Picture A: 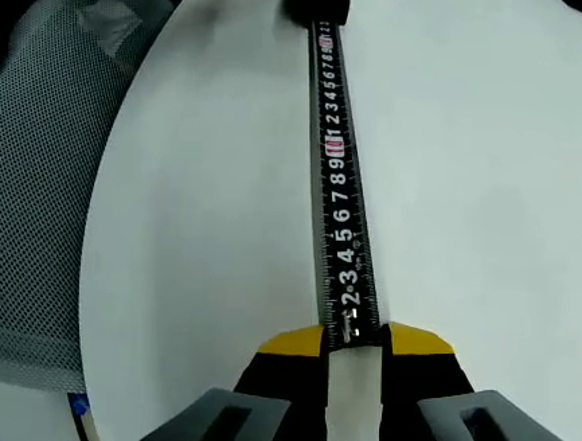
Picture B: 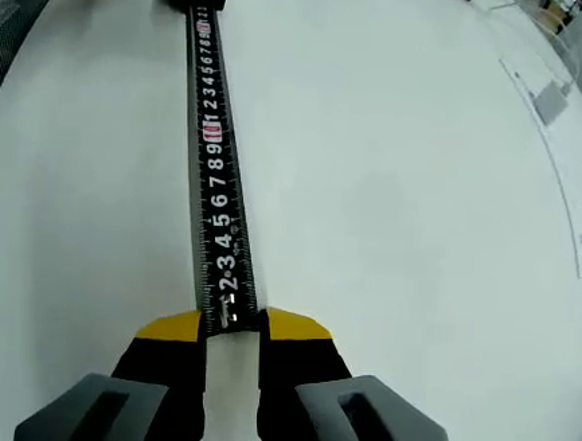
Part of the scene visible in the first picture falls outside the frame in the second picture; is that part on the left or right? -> Left
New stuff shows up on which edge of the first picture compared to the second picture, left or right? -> Left
